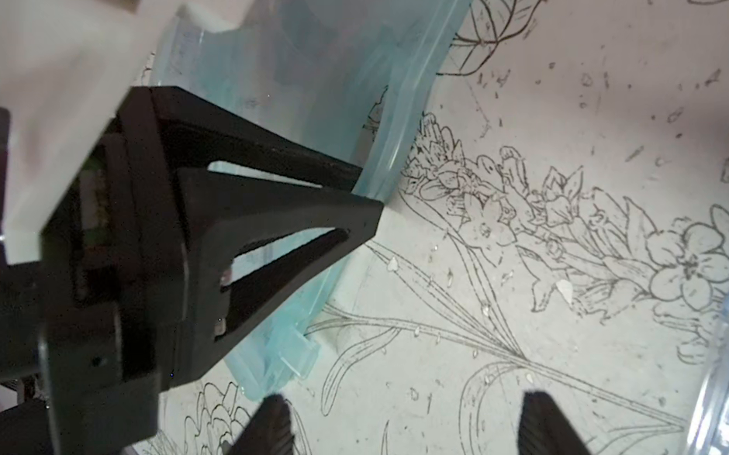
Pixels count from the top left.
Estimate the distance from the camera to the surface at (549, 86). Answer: The surface at (549, 86) sits about 153 millimetres away.
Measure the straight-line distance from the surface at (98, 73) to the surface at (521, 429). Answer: 104 millimetres
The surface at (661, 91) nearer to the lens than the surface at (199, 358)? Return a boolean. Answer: true
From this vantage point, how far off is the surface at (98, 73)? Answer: Roughly 107 millimetres.
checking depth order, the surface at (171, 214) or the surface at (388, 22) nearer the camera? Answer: It looks like the surface at (171, 214) is nearer.
